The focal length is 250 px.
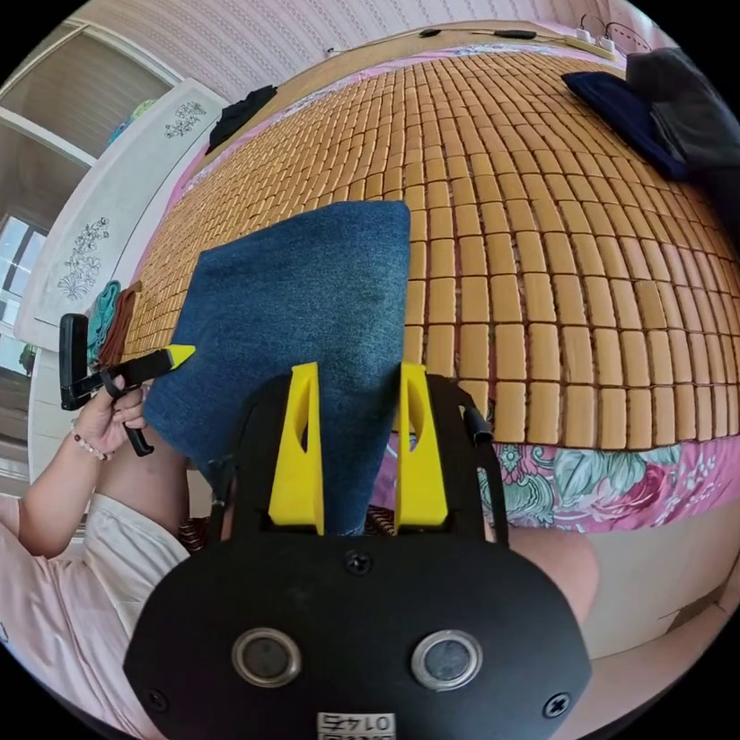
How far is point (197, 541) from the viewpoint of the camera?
300 mm

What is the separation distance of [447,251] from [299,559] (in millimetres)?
240

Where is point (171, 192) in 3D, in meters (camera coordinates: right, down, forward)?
(-1.184, -1.059, 0.984)

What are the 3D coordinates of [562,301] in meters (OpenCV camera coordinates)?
(0.152, -0.053, 0.160)

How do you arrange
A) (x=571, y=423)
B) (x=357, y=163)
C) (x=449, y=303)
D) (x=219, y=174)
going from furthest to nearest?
(x=219, y=174) → (x=357, y=163) → (x=449, y=303) → (x=571, y=423)

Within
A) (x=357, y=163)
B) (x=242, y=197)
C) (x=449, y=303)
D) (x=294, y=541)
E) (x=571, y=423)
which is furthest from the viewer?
(x=242, y=197)

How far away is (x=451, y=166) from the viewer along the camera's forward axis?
0.754 ft

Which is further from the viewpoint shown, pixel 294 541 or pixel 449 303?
pixel 449 303

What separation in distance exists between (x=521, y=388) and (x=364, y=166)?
356 mm

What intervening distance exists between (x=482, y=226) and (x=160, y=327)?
2.230ft

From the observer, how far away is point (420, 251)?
0.22 meters

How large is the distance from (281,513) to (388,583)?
0.109ft

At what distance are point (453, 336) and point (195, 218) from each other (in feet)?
2.78

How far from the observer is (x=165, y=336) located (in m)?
0.45

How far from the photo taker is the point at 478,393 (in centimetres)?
17.6

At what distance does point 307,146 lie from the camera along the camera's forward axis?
1.324 ft

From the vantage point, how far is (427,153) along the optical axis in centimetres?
25.1

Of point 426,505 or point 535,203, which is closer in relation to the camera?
point 426,505

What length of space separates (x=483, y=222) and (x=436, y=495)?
0.24m

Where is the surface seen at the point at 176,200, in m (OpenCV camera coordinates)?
(-1.038, -0.910, 0.921)

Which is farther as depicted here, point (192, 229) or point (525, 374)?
point (192, 229)

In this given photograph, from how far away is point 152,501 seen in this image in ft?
1.04

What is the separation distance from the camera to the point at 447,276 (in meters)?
0.21
